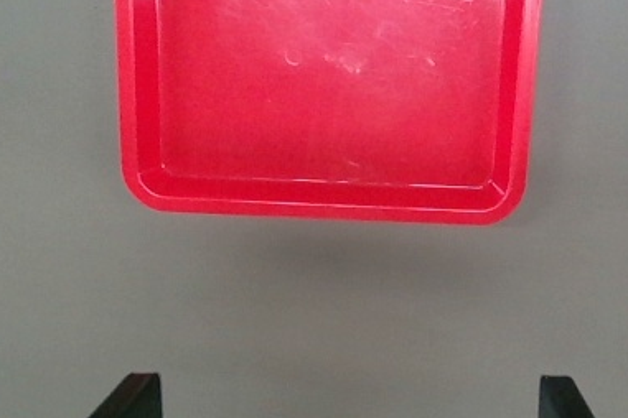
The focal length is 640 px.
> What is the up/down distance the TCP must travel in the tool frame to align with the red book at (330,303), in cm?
not found
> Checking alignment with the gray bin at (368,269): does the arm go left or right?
not found
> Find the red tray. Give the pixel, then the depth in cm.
(328,41), 52.6 cm
